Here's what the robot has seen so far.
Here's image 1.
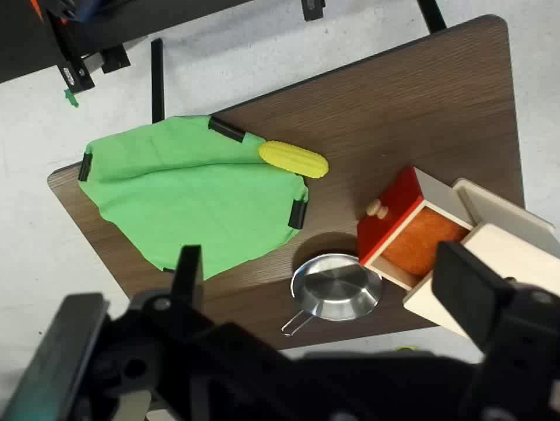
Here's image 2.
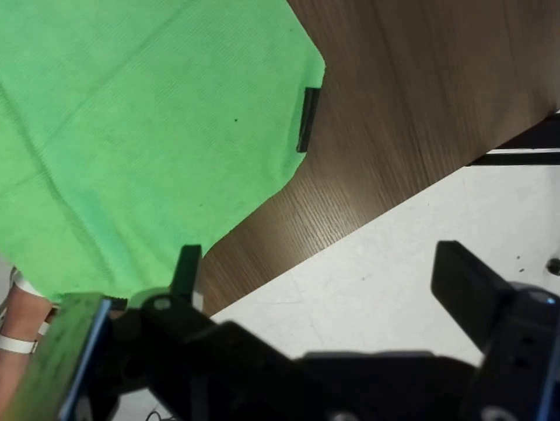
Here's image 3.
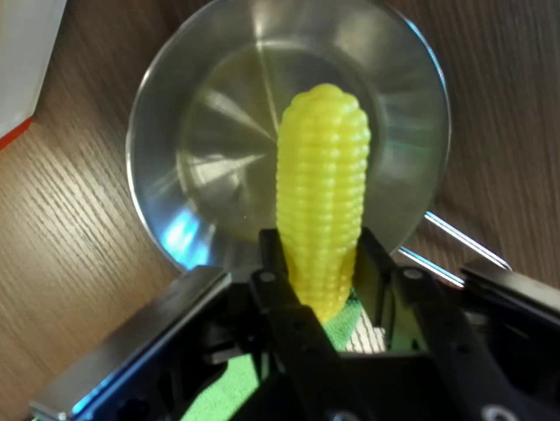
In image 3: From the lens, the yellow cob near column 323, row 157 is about 14.5 cm away.
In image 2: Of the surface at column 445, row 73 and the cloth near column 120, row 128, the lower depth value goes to the cloth near column 120, row 128.
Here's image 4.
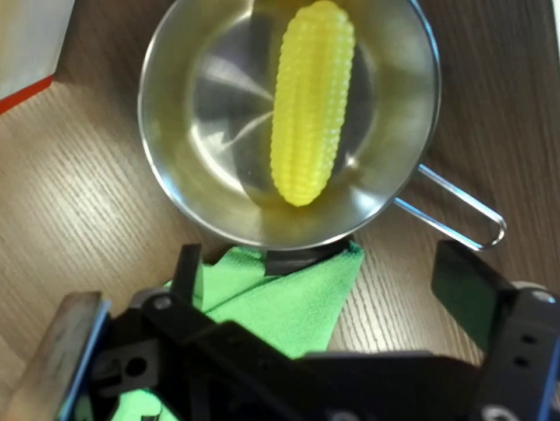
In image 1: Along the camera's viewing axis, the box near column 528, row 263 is 41.6 cm out.
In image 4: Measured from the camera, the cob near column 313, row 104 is 18.8 cm away.
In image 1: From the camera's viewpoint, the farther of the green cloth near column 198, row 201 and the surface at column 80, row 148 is the surface at column 80, row 148.
